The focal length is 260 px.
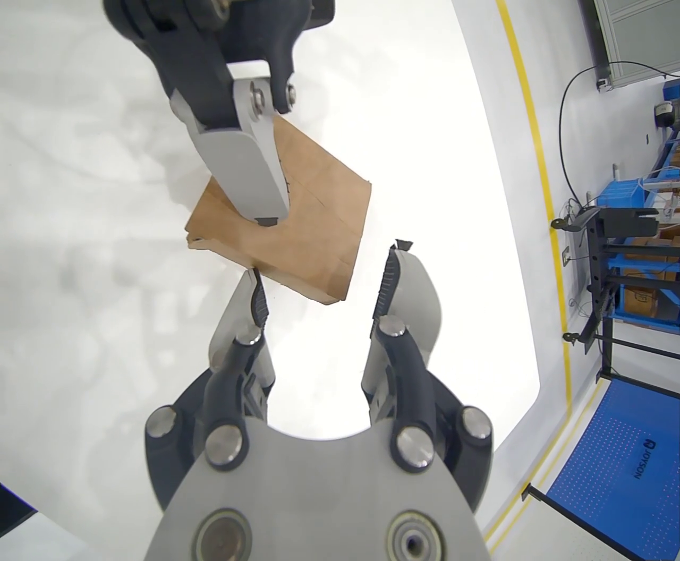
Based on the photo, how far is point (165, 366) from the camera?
202 millimetres

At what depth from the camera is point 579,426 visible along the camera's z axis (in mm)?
2256

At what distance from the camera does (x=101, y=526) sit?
198mm

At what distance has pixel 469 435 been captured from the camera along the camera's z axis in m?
0.062

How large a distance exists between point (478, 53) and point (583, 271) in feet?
6.308

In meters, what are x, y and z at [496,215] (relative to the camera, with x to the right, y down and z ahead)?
(0.240, -0.081, 0.335)

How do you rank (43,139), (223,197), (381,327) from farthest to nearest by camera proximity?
(43,139), (223,197), (381,327)

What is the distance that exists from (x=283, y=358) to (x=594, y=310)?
8.965 feet

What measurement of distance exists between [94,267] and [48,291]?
3.3 centimetres

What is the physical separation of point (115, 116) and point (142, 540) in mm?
357

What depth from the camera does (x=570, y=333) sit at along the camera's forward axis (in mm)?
1907

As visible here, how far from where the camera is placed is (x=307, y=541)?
1.69 inches

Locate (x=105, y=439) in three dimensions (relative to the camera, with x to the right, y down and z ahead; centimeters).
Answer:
(-17.0, 13.0, 19.1)

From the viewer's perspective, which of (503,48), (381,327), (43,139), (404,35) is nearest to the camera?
(381,327)

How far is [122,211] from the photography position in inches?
6.91

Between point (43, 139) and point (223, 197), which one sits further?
point (43, 139)

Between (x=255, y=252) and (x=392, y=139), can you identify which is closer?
(x=255, y=252)

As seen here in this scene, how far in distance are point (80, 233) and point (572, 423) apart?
3.787m

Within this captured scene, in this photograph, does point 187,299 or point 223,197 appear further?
point 187,299

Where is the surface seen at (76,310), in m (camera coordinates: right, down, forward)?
(-0.173, 0.025, 0.173)

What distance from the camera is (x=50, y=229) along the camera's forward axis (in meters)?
0.160

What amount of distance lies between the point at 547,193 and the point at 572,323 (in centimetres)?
121.6

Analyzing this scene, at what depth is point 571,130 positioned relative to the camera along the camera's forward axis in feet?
5.269
